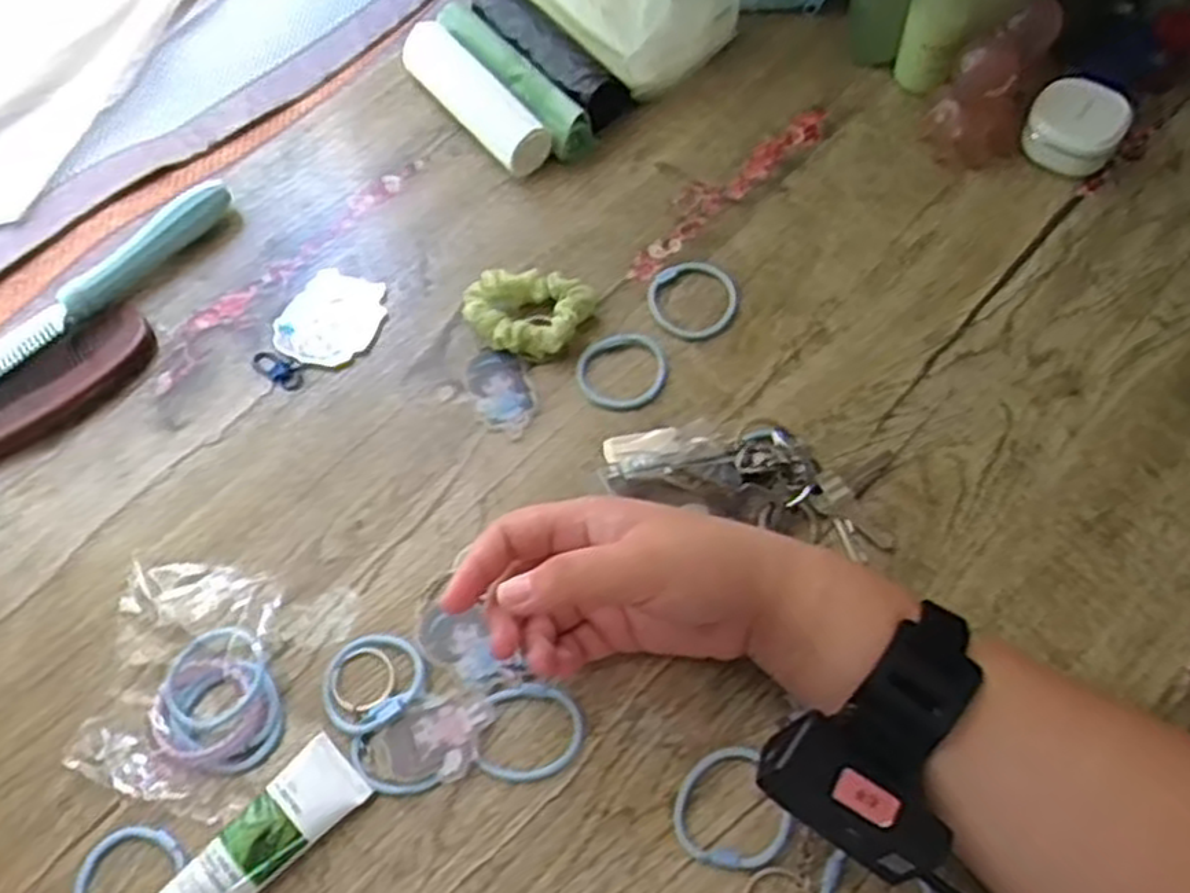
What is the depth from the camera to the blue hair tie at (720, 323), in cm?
53.1
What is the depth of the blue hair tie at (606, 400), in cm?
51.5
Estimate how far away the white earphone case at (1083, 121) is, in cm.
54.9
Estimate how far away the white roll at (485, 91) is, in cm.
59.9
